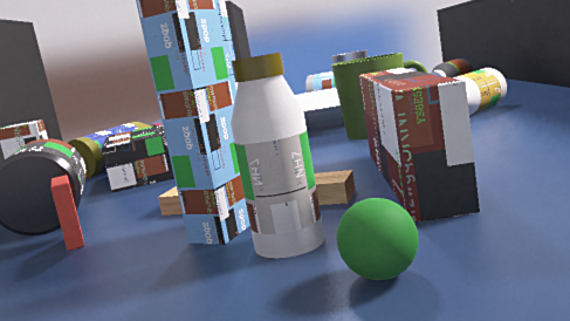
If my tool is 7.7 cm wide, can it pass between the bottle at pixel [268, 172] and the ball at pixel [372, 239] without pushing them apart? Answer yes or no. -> no
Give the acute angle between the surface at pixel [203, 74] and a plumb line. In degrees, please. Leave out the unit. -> 0
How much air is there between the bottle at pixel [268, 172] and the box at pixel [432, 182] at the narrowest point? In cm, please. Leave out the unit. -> 5.6
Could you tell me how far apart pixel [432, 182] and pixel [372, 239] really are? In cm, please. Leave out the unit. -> 9.6
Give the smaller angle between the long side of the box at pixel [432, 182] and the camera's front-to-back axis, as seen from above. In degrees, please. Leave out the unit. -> 4
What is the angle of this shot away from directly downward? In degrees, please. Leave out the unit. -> 78
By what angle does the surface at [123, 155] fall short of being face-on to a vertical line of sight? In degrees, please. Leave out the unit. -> 90
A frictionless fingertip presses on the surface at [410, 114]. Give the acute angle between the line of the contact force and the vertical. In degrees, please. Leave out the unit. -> 90
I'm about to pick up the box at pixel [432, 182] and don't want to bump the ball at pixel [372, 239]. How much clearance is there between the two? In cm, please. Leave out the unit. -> 5.1
